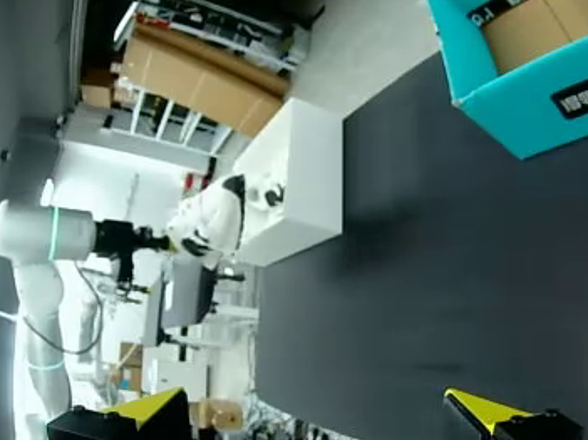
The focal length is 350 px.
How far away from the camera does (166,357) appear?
11.841ft

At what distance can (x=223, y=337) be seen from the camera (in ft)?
11.410

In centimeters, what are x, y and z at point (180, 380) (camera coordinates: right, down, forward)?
(-127.3, 170.4, 344.2)

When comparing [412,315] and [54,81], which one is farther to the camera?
[54,81]

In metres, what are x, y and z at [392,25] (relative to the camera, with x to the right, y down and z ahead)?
(0.662, -1.406, 2.187)

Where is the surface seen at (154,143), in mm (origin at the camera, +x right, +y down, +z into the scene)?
(-2138, -1235, 5122)

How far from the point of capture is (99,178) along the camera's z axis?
4.577m

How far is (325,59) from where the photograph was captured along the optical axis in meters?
2.975

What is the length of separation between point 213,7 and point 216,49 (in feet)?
1.500

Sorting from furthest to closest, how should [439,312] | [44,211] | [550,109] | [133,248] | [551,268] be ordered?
[133,248] → [44,211] → [439,312] → [551,268] → [550,109]

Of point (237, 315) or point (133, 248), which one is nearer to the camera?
point (133, 248)

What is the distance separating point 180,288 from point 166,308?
45.0cm

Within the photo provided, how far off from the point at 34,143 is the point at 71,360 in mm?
4296

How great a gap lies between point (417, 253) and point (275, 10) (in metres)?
3.755

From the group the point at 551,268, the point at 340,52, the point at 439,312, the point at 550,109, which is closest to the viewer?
the point at 550,109

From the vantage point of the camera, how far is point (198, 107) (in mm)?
3833

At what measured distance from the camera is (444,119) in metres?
0.551

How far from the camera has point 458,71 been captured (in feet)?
1.180

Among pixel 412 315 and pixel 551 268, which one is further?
pixel 412 315

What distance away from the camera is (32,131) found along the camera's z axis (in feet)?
13.391

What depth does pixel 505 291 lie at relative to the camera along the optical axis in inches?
15.15

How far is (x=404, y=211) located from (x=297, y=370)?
1.443 feet

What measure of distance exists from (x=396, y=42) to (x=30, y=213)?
7.519ft
